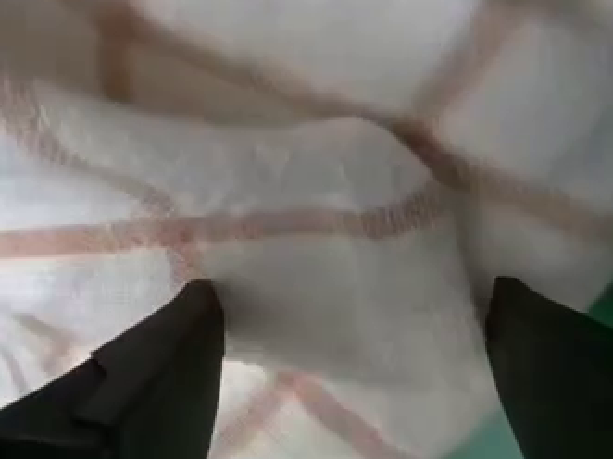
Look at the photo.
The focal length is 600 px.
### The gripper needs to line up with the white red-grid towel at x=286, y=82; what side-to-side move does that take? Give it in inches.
0.5 inches to the left or so.

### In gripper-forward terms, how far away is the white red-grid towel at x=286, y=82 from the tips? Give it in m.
Around 0.026 metres to go.

